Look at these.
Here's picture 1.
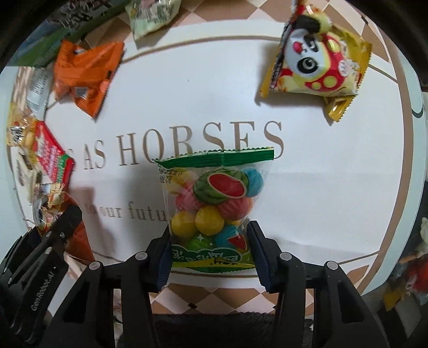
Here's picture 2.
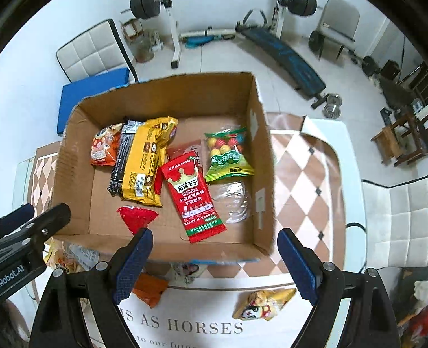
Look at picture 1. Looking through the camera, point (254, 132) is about 116 mm away.
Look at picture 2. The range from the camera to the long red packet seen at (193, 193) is 271 mm.
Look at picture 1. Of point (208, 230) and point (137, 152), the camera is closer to point (208, 230).
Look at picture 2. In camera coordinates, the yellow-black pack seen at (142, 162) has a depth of 277 mm.
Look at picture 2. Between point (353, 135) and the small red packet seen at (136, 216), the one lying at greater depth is point (353, 135).
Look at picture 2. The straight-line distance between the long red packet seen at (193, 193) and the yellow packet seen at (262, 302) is 213 mm.
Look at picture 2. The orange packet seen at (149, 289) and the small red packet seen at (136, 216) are 135 mm apart.
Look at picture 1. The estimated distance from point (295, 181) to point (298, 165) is 14 mm.
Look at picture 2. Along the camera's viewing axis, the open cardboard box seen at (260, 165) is 238 mm out.
